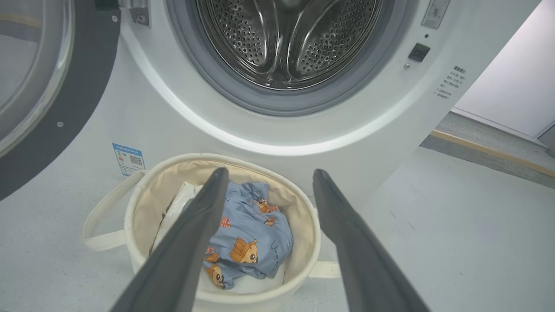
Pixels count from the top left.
[request] Checking: how far is the clothes at <253, 236> from my camera right now?
[reply] ~35.4 centimeters
[request] Please verify whether the lens is less than 60 centimeters from the surface at <507, 88>. Reply YES or NO.
[reply] NO
[request] Need depth of the surface at <426, 252> from the camera.
[reply] ~65.3 centimeters
[request] How far is the surface at <256, 231> from me, looking through this camera?
[reply] ~35.6 centimeters
[request] What's the z-distance of the surface at <119, 64> from the camera?
[reply] ~33.6 centimeters
[request] Is it the surface at <450, 163> or the surface at <69, 275> that's farther from the camera?
[reply] the surface at <450, 163>
[request] Distance from the clothes at <253, 236> to the surface at <426, 252>?
[reply] ~61.6 centimeters
